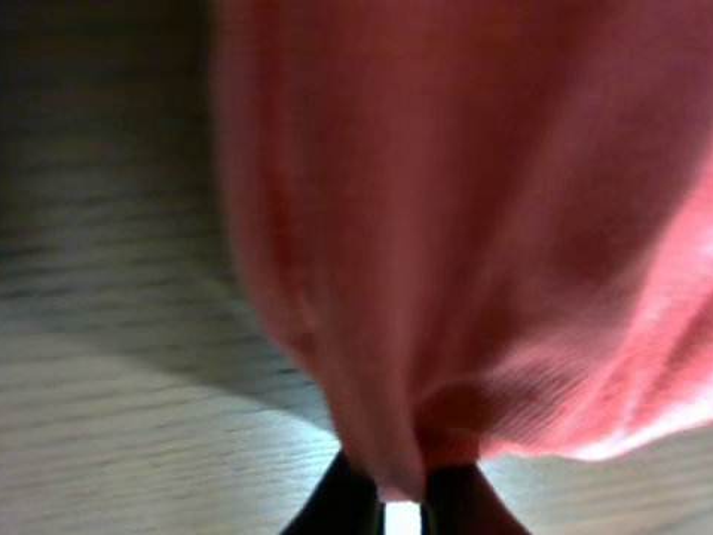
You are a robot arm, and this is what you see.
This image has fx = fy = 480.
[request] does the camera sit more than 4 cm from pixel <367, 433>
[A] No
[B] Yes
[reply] B
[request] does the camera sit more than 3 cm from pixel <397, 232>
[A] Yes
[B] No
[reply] A
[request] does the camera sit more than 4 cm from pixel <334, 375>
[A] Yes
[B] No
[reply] A
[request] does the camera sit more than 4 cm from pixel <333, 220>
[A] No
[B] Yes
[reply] B
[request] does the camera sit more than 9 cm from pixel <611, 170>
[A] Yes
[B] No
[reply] B
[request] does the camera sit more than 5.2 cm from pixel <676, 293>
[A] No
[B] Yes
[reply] B
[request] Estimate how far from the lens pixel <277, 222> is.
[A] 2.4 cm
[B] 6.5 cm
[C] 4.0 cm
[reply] B
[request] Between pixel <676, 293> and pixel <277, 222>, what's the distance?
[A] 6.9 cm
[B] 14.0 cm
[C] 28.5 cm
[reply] A
